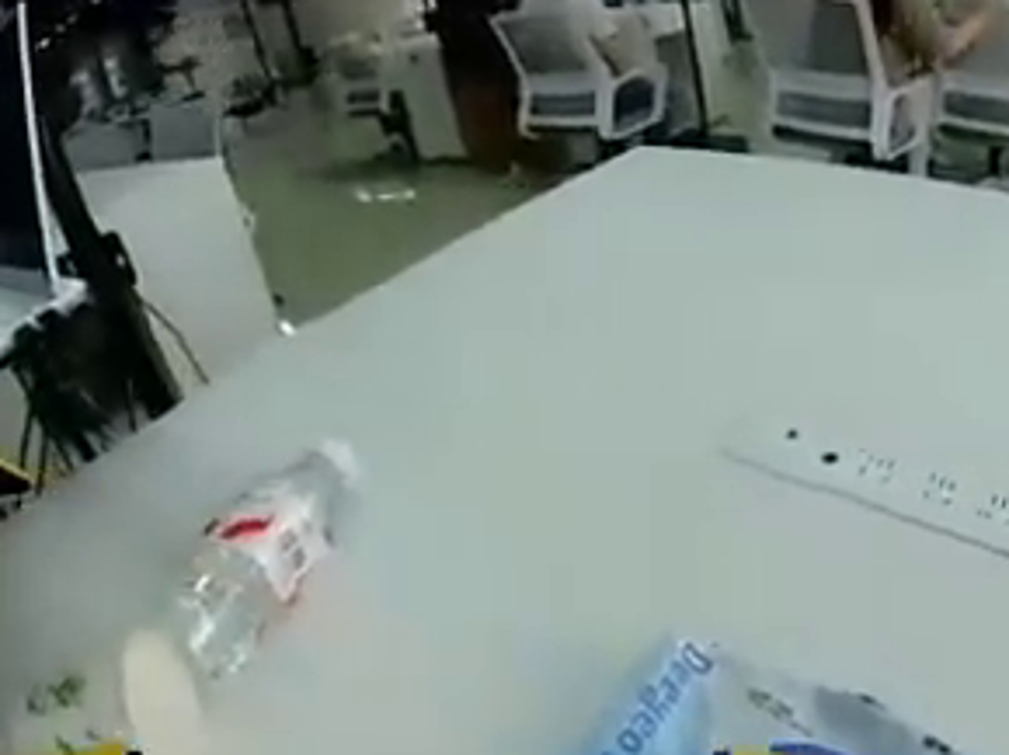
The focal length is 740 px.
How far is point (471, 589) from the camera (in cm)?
38.4
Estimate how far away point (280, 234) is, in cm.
379.3
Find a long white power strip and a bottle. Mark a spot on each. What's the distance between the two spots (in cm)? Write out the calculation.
Long white power strip: at (909, 488), depth ≈ 34.5 cm
Bottle: at (252, 565), depth ≈ 37.2 cm
Offset in the image plane ≈ 36.6 cm
Depth offset = 37.2 - 34.5 = 2.7 cm
Distance = sqrt(offset in the image plane^2 + depth offset^2) = sqrt(36.6^2 + 2.7^2) = 36.7 cm
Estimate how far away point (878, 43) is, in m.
1.802
